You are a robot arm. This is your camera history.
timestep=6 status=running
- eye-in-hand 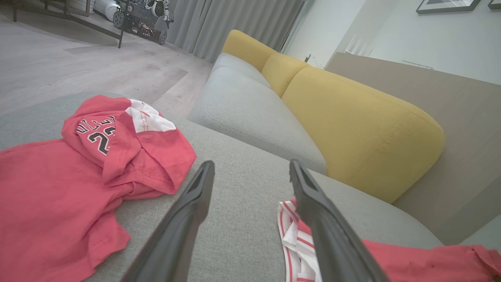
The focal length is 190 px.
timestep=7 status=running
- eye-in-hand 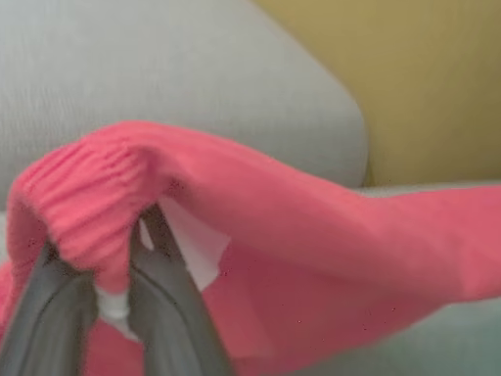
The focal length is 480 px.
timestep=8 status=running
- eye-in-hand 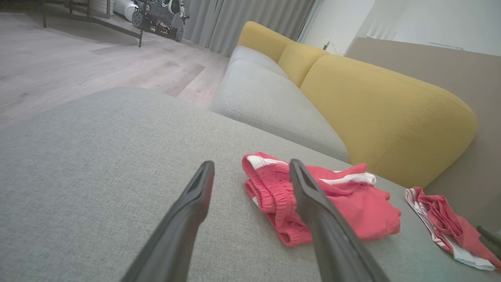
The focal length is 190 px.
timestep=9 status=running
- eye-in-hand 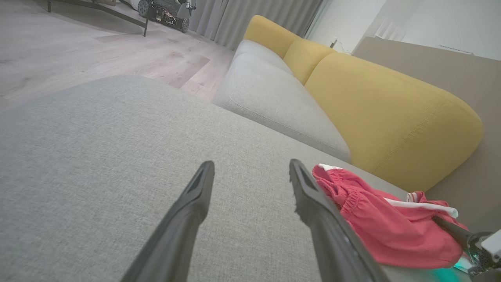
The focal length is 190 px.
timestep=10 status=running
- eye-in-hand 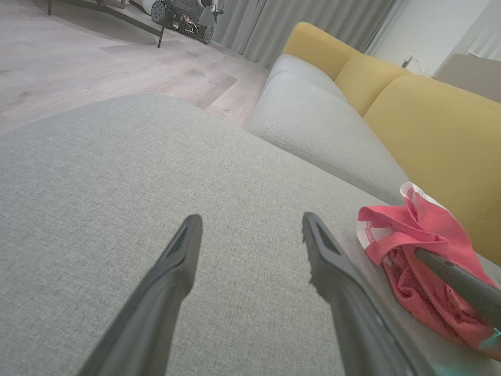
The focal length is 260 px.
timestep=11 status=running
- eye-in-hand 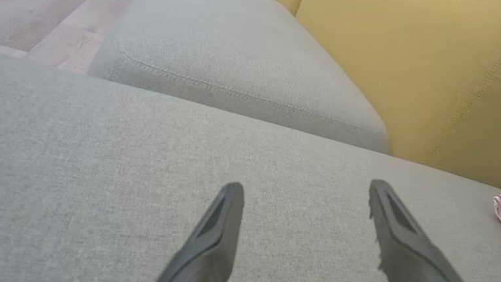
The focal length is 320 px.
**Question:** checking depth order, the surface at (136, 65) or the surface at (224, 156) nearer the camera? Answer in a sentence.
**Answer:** For the surface at (136, 65) versus the surface at (224, 156), closer to the camera is the surface at (224, 156).

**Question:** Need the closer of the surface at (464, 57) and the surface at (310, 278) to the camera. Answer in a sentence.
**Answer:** Of the surface at (464, 57) and the surface at (310, 278), the camera is closer to the surface at (310, 278).

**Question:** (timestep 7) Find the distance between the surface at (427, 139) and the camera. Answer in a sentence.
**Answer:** The distance from the camera to the surface at (427, 139) is 64.3 cm.

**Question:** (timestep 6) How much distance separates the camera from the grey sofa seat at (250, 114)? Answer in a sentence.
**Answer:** The grey sofa seat at (250, 114) appears at a camera distance of 72.3 cm.

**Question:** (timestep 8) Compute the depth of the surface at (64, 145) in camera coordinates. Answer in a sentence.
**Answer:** The surface at (64, 145) sits 22.2 cm from the camera.

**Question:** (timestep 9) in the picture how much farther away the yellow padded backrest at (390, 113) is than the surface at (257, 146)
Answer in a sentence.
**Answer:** The distance from the camera to the yellow padded backrest at (390, 113) minus the distance to the surface at (257, 146) comes out to 34.8 cm.

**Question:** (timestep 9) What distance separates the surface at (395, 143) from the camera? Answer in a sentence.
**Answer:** The distance between the camera and the surface at (395, 143) comes out to 65.7 cm.

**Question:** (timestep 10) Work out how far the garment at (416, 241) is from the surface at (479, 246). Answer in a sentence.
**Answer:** The distance separating the garment at (416, 241) and the surface at (479, 246) is roughly 60.9 cm.

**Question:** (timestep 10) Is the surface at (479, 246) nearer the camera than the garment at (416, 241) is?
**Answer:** No

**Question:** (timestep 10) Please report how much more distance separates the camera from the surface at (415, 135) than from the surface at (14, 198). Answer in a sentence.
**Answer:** The front-to-back separation from the surface at (14, 198) back to the surface at (415, 135) is 82.2 cm.

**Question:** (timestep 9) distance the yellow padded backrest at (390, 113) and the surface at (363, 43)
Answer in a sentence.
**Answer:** The real-world distance between the yellow padded backrest at (390, 113) and the surface at (363, 43) is approximately 126.9 cm.

